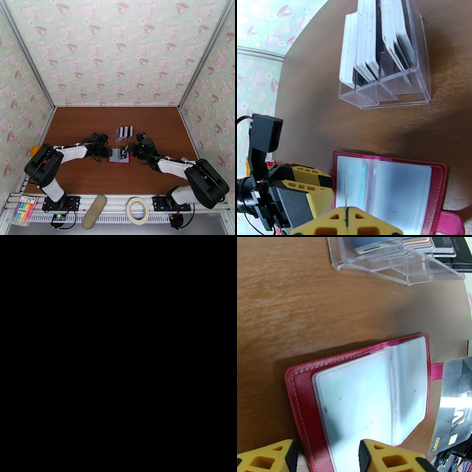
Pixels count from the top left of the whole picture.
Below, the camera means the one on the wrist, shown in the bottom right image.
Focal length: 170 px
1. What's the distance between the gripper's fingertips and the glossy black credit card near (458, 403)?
3.9 inches
